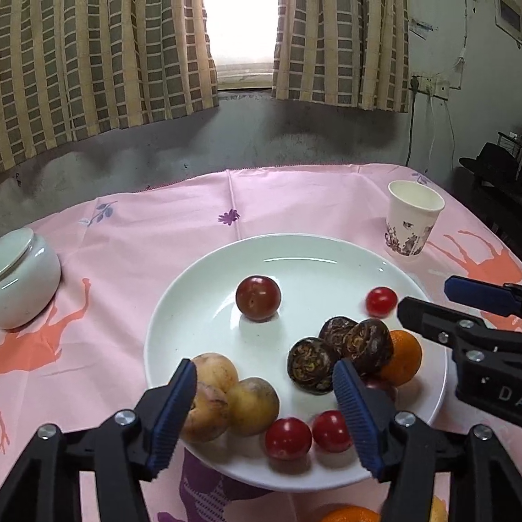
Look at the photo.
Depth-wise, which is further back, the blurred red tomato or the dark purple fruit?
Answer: The blurred red tomato.
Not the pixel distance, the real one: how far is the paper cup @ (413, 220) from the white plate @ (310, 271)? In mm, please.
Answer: ~133 mm.
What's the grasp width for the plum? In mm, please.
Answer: ~41 mm.
